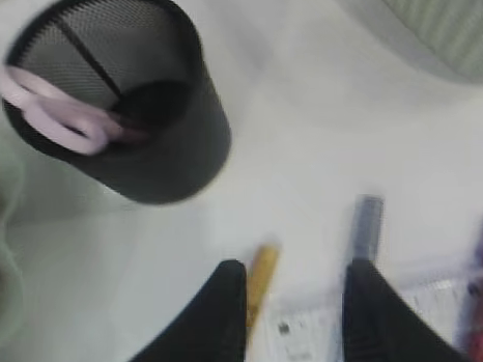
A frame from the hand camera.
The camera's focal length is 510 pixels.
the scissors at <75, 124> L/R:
Left.
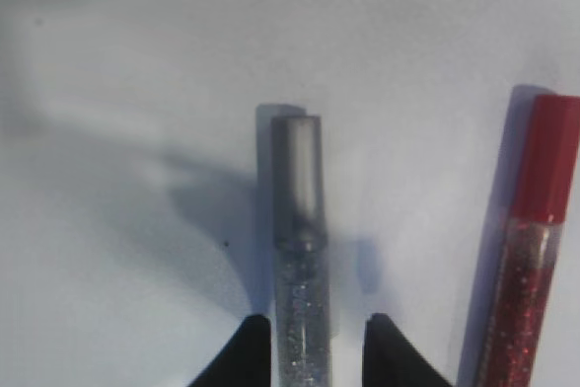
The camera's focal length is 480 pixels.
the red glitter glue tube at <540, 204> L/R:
Right.
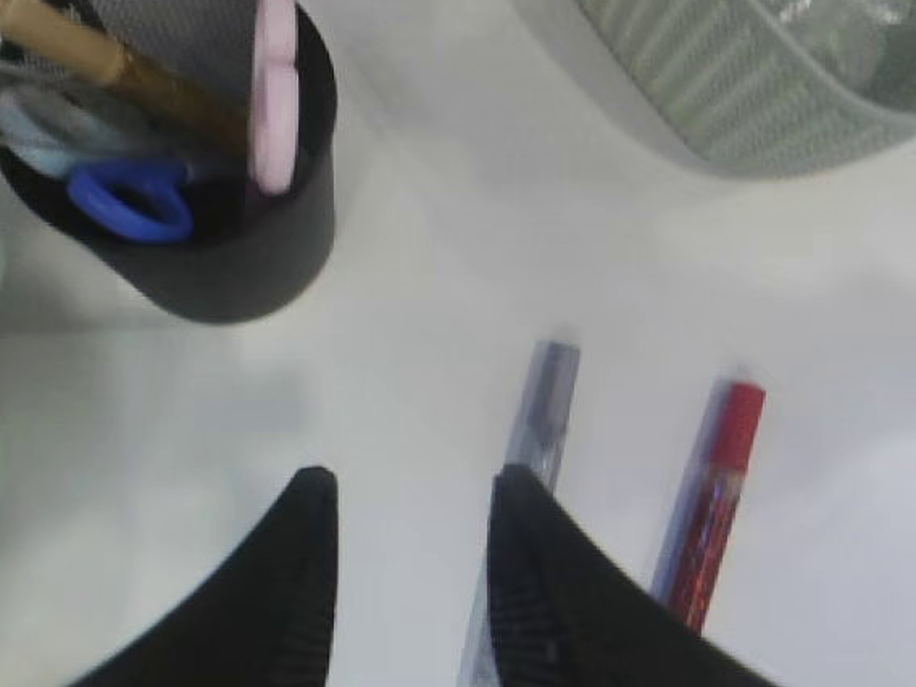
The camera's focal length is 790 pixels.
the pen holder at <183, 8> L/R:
Left.
